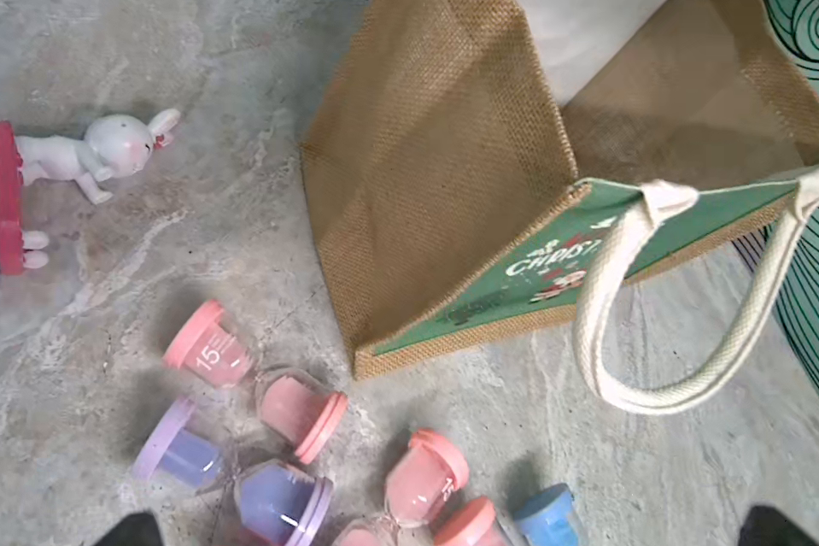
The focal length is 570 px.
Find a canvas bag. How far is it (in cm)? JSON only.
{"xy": [491, 203], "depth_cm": 26.7}
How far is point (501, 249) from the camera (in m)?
0.26
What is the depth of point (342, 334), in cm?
40.5
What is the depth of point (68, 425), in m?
0.31
